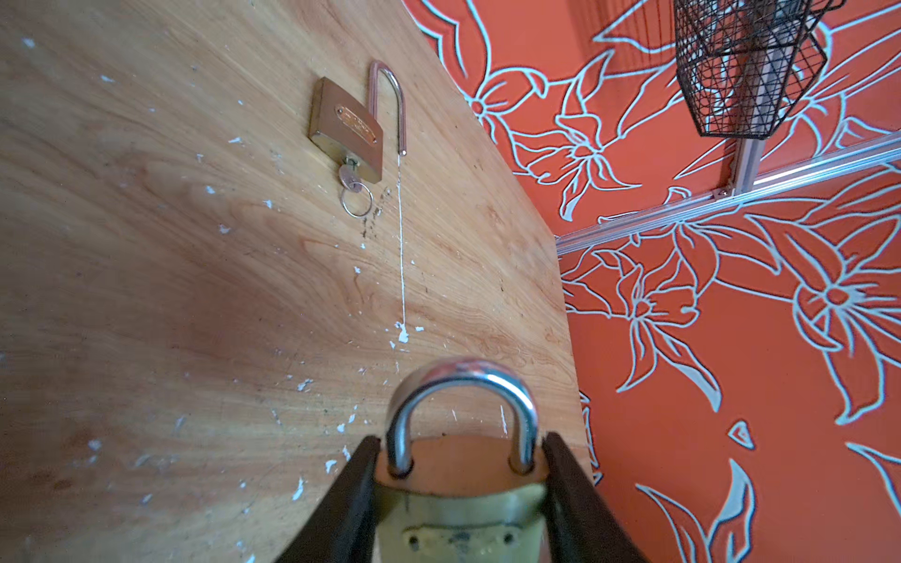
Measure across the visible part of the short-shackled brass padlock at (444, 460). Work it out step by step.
Physical size ≈ 4.3 cm
Endpoints: (377, 460), (545, 460)
Apparent size = 545 - 377 = 168 px
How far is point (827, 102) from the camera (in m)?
0.517
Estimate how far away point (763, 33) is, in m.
0.392
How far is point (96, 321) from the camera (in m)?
0.108
